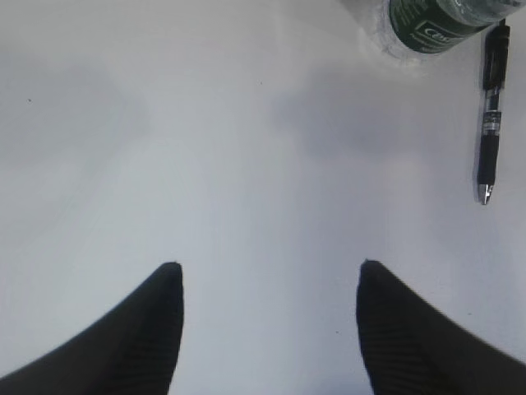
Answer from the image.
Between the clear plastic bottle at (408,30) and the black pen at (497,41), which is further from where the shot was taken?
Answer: the black pen
